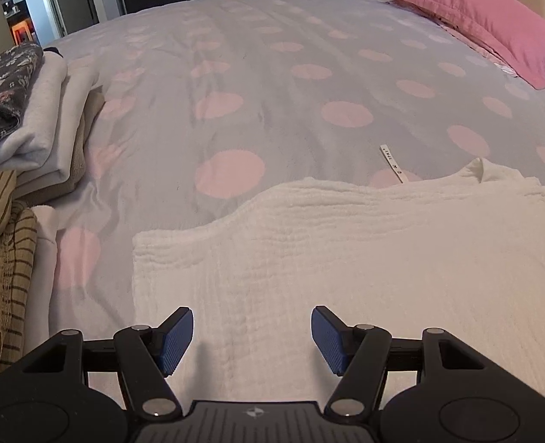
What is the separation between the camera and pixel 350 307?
0.218 metres

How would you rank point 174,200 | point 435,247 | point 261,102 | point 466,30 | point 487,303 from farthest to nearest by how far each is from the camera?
point 466,30 → point 261,102 → point 174,200 → point 435,247 → point 487,303

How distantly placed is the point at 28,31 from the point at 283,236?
13.237ft

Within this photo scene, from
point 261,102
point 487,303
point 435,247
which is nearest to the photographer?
point 487,303

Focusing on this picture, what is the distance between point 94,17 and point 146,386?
4529mm

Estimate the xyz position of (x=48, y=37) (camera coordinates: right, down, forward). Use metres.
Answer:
(-2.369, -2.051, 2.430)

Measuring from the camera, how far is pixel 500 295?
221 mm

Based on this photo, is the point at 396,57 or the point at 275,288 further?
the point at 396,57

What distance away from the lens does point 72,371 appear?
6.3 centimetres

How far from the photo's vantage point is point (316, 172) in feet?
1.071

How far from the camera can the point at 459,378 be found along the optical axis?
0.204ft

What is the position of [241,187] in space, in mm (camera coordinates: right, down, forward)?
(-30, -34, 313)

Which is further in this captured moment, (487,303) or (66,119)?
(66,119)

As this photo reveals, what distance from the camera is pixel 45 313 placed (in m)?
0.203

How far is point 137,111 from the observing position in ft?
1.421

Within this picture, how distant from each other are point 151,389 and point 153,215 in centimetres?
24.7

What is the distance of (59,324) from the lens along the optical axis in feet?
0.702

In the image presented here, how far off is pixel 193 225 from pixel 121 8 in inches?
92.60

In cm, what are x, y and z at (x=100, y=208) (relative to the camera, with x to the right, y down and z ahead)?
(-17.6, -1.5, 29.8)

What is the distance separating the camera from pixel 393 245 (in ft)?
0.836

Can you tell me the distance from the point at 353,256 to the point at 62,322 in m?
0.244

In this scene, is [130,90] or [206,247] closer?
[206,247]

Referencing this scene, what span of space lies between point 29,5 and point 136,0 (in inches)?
68.42
